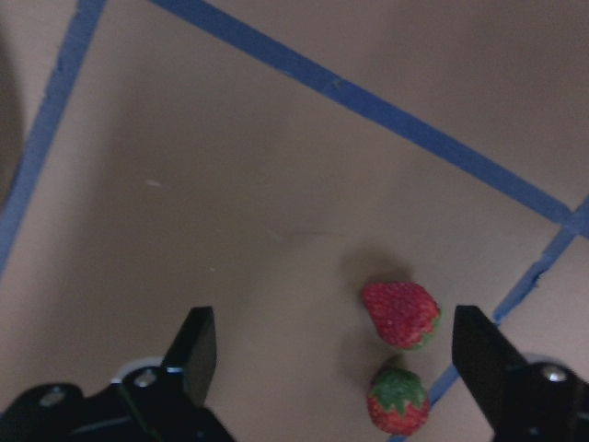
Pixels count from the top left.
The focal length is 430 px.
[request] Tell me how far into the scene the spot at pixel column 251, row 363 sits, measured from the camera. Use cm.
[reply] 22.9 cm
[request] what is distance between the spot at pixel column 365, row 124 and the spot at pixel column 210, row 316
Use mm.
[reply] 103 mm
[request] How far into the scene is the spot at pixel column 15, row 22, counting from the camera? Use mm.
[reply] 165 mm
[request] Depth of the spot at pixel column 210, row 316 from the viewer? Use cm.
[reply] 14.1 cm
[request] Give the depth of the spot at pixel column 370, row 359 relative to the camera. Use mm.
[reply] 233 mm
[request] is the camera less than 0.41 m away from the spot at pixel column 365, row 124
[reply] yes
